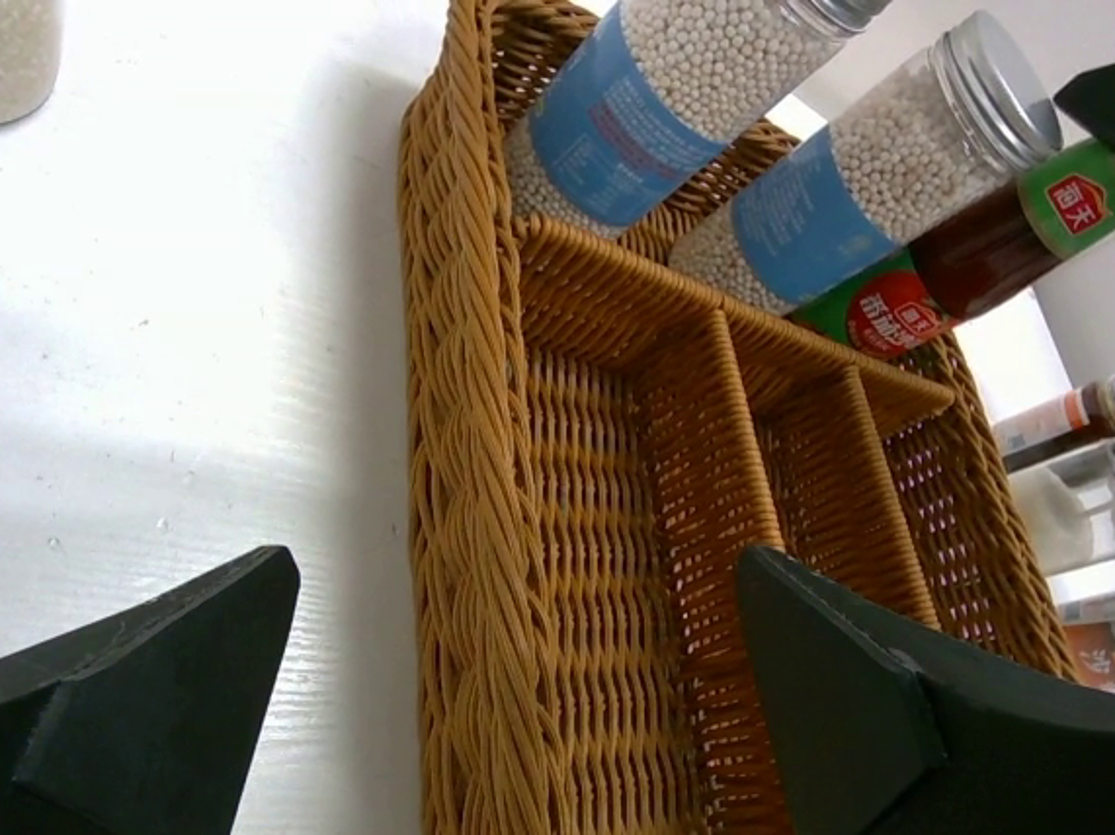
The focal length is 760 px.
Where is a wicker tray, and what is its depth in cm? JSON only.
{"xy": [621, 424], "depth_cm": 30.2}
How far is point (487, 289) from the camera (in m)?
0.21
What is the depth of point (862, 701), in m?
0.09
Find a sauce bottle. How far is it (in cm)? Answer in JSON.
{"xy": [1004, 242], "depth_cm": 30.2}
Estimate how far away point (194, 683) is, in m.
0.11
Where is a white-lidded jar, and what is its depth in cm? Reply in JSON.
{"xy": [965, 118], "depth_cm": 25.8}
